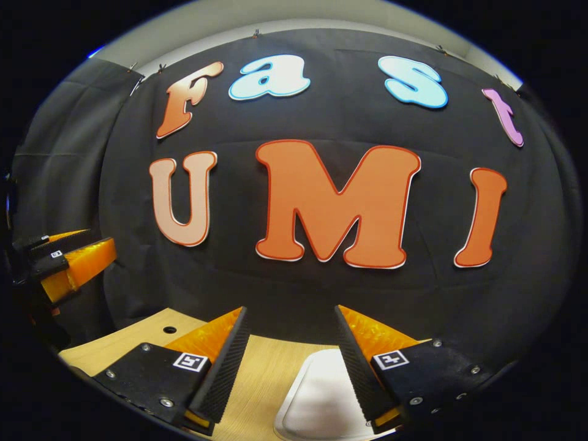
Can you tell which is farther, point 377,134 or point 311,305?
point 311,305

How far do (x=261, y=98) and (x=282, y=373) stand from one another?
32.32 inches

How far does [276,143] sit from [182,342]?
41.3 centimetres

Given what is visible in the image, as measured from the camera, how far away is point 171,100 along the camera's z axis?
44.4 centimetres

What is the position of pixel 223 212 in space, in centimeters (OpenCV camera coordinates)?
(-17.1, -2.3, 45.3)

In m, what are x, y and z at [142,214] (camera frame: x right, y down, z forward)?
(-0.517, -0.029, 0.523)

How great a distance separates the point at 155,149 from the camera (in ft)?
1.596

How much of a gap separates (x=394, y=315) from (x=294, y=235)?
1.221 feet

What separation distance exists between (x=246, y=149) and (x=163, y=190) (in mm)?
307

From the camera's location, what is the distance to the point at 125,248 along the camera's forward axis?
487mm

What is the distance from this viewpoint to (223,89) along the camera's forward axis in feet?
1.307

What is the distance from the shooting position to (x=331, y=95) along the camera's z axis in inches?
13.75

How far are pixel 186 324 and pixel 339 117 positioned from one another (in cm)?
87.6

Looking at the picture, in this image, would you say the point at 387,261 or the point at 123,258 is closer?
the point at 387,261

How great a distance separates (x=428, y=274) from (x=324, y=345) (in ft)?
1.308

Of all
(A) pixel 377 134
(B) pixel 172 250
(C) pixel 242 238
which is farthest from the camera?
(B) pixel 172 250

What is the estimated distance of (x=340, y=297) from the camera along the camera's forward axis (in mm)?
440

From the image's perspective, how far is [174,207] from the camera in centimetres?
49.2

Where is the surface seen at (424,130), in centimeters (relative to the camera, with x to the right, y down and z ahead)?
(29.0, -22.8, 32.0)

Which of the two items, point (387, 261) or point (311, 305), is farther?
point (311, 305)

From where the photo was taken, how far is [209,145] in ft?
1.407

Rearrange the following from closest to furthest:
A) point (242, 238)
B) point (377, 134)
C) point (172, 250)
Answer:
point (377, 134), point (242, 238), point (172, 250)

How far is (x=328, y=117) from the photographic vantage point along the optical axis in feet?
1.185
